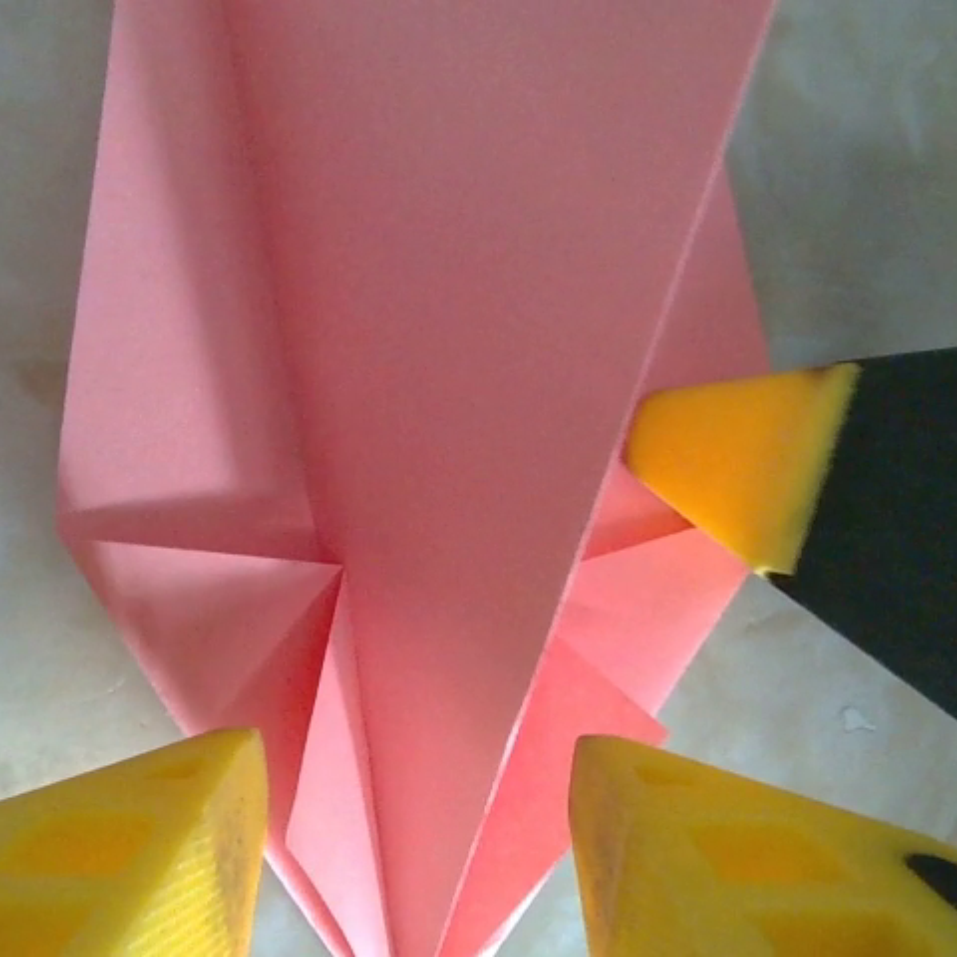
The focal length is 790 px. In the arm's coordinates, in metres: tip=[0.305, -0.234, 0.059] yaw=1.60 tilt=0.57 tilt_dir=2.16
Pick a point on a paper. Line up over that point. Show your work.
Paper: pixel (300, 493)
Where the gripper would land: (318, 673)
Error right in the image ≈ 0.000 m
Error up in the image ≈ 0.027 m
Image right, in the arm's axes = (cos(yaw), sin(yaw)) = (cos(1.60), sin(1.60)) = (-0.029, 1.000)
Image up, in the arm's axes = (-sin(yaw), cos(yaw)) = (-1.000, -0.029)
Move = error right × image right + error up × image up = 0.000 × (-0.029, 1.000) + 0.027 × (-1.000, -0.029) = (-0.027, -0.001) m
Goal = tip + move = (0.305, -0.234) + (-0.027, -0.001) = (0.278, -0.235) m
Length of the move = √((-0.027)² + (-0.001)²) = 0.027 m
Already lined up (within 0.02 m)? 0.027 ≥ 0.02, so no
